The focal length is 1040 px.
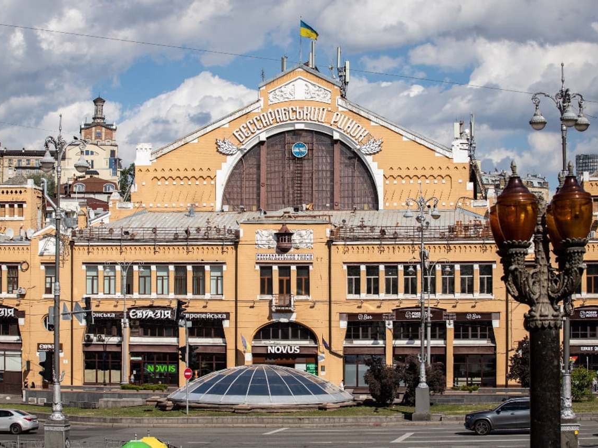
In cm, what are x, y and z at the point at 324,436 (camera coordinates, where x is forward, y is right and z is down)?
(4610, 114, 940)

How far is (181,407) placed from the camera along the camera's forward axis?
2239 inches

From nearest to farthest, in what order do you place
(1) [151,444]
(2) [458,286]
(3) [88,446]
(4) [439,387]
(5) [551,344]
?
(5) [551,344] → (1) [151,444] → (3) [88,446] → (4) [439,387] → (2) [458,286]

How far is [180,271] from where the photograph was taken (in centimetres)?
7311

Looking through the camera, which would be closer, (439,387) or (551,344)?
(551,344)

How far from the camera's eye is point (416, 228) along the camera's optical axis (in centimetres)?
7083

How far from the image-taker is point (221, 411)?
55272mm

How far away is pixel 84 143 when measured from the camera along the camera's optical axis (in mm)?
40481

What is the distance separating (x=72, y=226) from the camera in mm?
44260

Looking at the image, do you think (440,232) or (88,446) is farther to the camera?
(440,232)

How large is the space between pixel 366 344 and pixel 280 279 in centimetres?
743

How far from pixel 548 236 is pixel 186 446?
93.3ft

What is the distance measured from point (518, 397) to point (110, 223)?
131 ft

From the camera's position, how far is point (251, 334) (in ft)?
235

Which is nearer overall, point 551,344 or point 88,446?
point 551,344

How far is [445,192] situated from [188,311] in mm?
21980

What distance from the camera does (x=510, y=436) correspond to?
1760 inches

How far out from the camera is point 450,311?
230 feet

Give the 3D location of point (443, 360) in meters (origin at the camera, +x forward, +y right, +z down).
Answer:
(70.02, 9.71, 9.19)

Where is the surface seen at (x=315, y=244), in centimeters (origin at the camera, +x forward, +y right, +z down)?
(7157, 112, 143)

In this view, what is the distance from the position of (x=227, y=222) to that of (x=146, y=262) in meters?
8.29

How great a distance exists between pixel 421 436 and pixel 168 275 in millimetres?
32075

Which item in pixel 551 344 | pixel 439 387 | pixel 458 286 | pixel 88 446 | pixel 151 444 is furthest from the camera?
pixel 458 286
